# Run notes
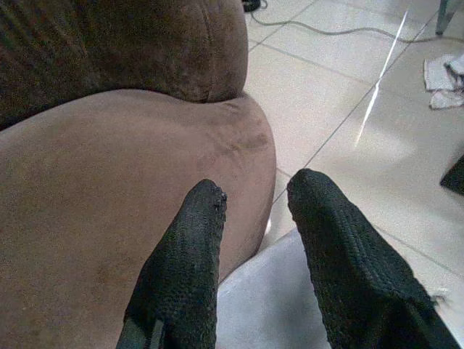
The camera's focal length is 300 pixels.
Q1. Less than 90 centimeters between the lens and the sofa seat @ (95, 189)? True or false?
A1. True

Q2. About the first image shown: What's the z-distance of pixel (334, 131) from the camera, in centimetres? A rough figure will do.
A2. 102

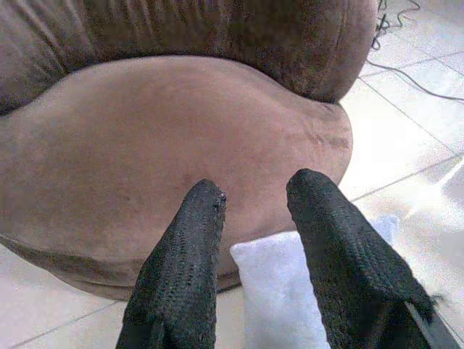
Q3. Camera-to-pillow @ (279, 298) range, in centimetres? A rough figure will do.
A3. 46

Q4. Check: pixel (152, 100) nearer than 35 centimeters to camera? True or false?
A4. False

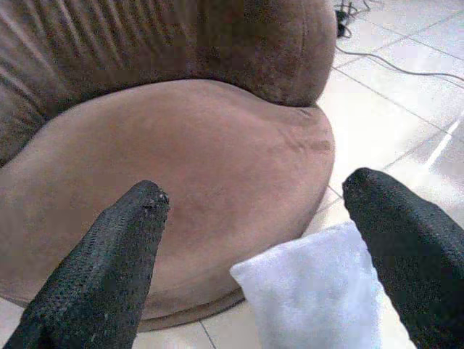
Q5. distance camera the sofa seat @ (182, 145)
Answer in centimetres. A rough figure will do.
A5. 56

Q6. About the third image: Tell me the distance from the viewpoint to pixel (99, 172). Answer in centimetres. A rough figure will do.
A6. 52

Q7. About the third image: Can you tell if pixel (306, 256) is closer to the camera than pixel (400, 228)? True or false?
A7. False

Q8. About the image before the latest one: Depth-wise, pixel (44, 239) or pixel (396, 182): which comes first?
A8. pixel (44, 239)

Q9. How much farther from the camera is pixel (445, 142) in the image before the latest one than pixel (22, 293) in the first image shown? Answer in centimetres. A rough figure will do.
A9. 81

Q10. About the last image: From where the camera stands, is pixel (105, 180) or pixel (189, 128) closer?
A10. pixel (105, 180)

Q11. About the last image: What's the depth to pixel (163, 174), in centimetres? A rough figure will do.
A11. 51

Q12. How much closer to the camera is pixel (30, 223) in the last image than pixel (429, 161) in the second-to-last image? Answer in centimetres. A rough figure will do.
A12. 62

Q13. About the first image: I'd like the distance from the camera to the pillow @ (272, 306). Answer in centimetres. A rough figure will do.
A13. 39

